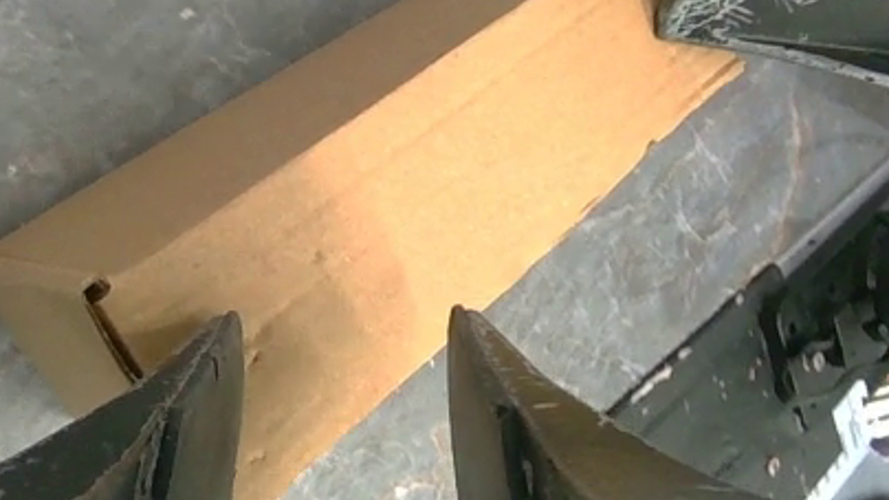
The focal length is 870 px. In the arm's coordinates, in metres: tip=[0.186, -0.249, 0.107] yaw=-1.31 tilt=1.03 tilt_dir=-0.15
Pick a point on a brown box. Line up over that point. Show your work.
Brown box: at (381, 183)
Going straight down, the gripper lands at: (305, 332)
Offset right in the picture ~ 0.018 m
Offset up in the picture ~ 0.028 m
Picture right, in the arm's axes = (cos(yaw), sin(yaw)) = (cos(-1.31), sin(-1.31)) = (0.258, -0.966)
Picture up, in the arm's axes = (-sin(yaw), cos(yaw)) = (0.966, 0.258)
Move = offset right * picture right + offset up * picture up = 0.018 * (0.258, -0.966) + 0.028 * (0.966, 0.258) = (0.032, -0.010) m
Target = tip + move = (0.186, -0.249) + (0.032, -0.010) = (0.218, -0.259) m
Length of the move = sqrt(0.032**2 + (-0.010)**2) = 0.034 m
Lined up to begin with (within 0.02 m)? 0.034 >= 0.02, so no
